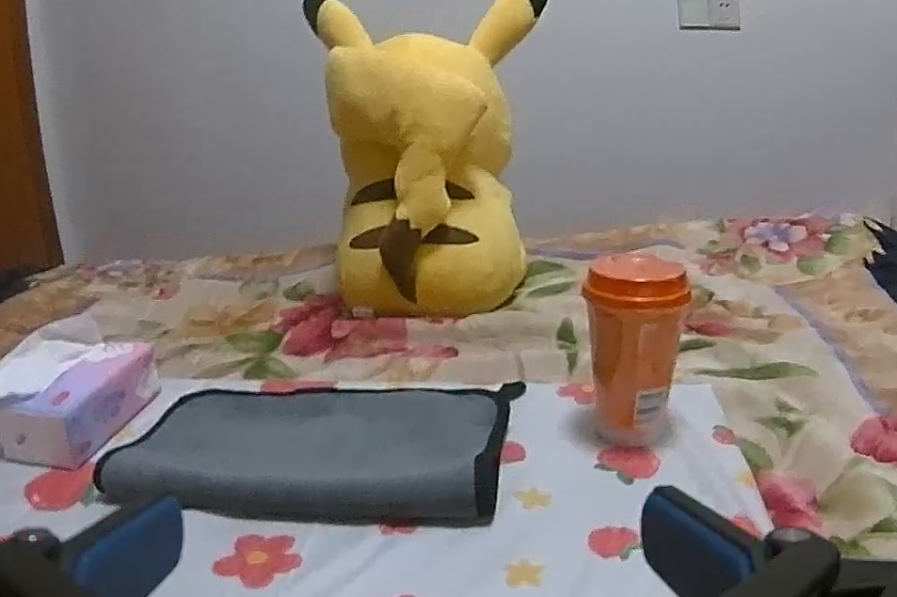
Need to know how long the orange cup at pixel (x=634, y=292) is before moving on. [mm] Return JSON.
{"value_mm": 145}
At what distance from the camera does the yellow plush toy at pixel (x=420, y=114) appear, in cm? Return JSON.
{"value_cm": 75.9}
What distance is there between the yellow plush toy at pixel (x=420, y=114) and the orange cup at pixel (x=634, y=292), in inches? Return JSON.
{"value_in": 15.5}
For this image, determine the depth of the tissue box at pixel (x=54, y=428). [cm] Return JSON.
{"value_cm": 51.5}
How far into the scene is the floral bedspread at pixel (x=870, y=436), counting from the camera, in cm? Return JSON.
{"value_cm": 50.1}
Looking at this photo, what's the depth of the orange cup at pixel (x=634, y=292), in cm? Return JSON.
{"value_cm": 46.6}
